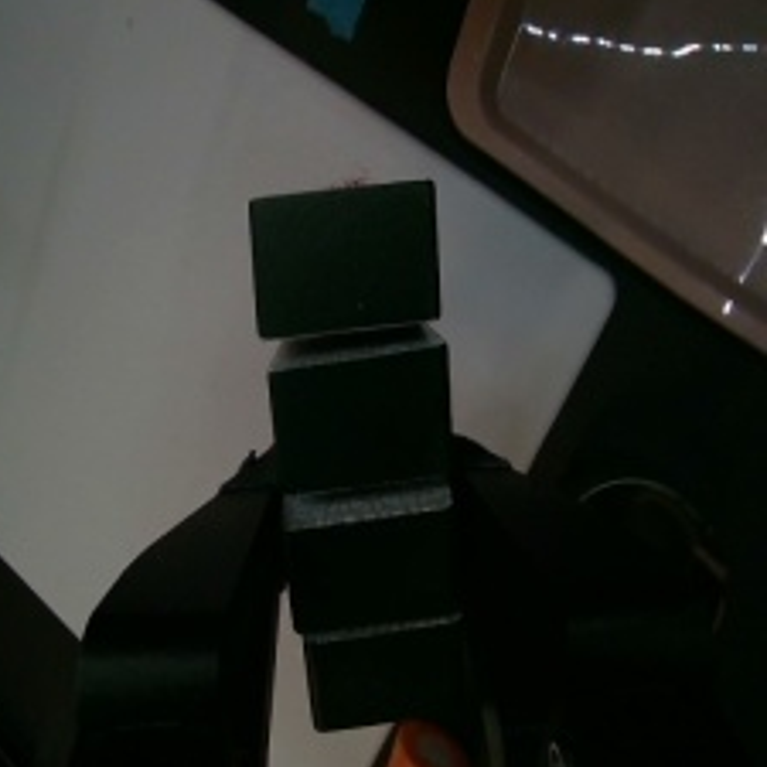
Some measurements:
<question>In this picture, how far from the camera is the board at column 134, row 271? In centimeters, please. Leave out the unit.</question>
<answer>28.1</answer>
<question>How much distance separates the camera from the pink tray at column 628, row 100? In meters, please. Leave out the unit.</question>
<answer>0.194</answer>
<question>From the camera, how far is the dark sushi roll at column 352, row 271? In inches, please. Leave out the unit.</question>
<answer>4.0</answer>
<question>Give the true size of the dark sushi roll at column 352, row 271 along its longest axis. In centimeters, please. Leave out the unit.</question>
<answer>3.5</answer>
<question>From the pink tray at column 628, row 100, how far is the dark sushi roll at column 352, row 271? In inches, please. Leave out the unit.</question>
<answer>6.1</answer>
